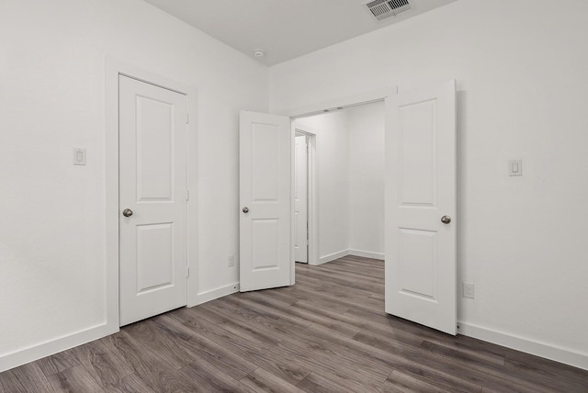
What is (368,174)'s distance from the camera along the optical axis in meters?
5.22

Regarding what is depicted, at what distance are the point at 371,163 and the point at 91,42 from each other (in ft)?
13.8

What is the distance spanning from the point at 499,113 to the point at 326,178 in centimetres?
283

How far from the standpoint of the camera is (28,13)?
198 cm

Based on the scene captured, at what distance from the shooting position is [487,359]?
201cm

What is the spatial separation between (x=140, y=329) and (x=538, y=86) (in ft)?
12.0

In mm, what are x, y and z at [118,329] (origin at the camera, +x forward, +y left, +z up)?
(2375, 1438, -1085)

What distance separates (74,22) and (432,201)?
124 inches

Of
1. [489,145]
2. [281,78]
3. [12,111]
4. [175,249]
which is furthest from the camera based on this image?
[281,78]

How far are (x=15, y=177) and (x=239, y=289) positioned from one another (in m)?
2.28

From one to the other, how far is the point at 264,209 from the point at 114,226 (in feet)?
5.14

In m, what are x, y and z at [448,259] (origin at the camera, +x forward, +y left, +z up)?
(2.37, -1.26, -0.51)

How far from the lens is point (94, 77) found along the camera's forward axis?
2.28 meters

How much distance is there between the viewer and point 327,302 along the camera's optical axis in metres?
3.04

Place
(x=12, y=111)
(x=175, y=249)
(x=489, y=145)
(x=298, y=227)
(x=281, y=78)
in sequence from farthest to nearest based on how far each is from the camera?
(x=298, y=227) → (x=281, y=78) → (x=175, y=249) → (x=489, y=145) → (x=12, y=111)

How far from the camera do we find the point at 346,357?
2.01 m

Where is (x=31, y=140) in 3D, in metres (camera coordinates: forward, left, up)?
(1.99, 1.79, 0.39)

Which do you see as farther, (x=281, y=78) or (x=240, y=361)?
(x=281, y=78)

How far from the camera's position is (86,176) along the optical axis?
2.24 m

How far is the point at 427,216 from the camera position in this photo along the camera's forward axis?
2492 millimetres

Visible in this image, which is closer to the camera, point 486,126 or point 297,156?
point 486,126

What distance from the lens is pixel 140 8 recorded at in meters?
2.56

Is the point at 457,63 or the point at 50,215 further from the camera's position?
the point at 457,63
